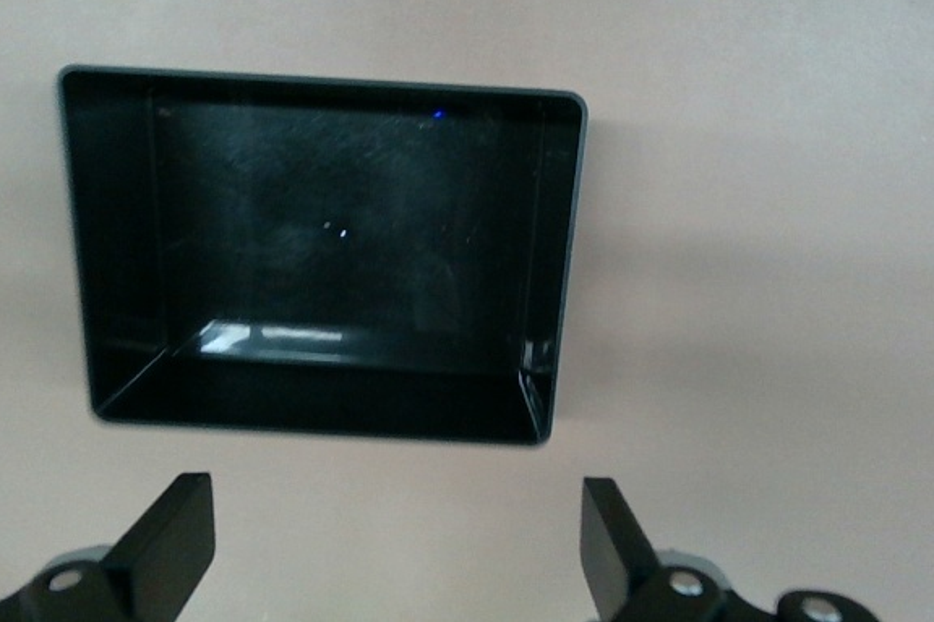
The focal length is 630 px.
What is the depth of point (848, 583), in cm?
57.4
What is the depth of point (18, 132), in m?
0.478
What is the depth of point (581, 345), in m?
0.518
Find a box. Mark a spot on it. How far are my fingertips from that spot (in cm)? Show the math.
Where the fingertips would meet: at (403, 493), depth ≈ 16.4 cm
Box: at (317, 255), depth ≈ 50.1 cm
Ahead = object depth − fingertip depth = 50.1 − 16.4 = 33.7 cm
Right of the fingertips ≈ -9.1 cm
Down from the fingertips ≈ -6.8 cm
Straight-line distance = √(ahead² + right² + down²) = √(33.7² + (-9.1)² + (-6.8)²) = 35.6 cm
